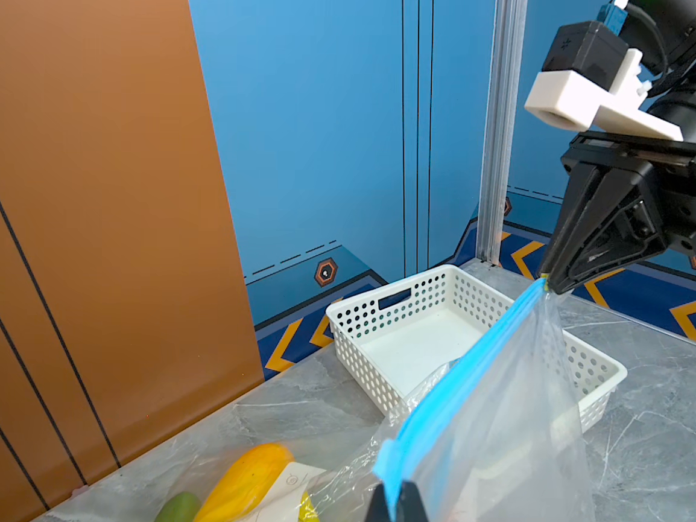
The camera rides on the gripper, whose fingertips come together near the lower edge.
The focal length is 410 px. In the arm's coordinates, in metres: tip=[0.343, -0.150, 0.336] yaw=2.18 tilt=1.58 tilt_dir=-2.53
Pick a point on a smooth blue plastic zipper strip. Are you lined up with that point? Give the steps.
Smooth blue plastic zipper strip: pixel (404, 451)
Going straight down, the gripper lands at: (399, 504)
Offset right in the picture ≈ 0.001 m
Offset up in the picture ≈ 0.000 m
Picture right, in the arm's axes = (cos(yaw), sin(yaw)) = (cos(2.18), sin(2.18)) = (-0.572, 0.820)
Picture up, in the arm's axes = (-sin(yaw), cos(yaw)) = (-0.820, -0.572)
Move = offset right · picture right + offset up · picture up = 0.001 · (-0.572, 0.820) + 0.000 · (-0.820, -0.572) = (-0.001, 0.001) m
Target = tip + move = (0.343, -0.150) + (-0.001, 0.001) = (0.342, -0.149) m
Distance to move = √((-0.001)² + 0.001²) = 0.001 m
Lined up (within 0.02 m)? 0.001 < 0.02, so yes
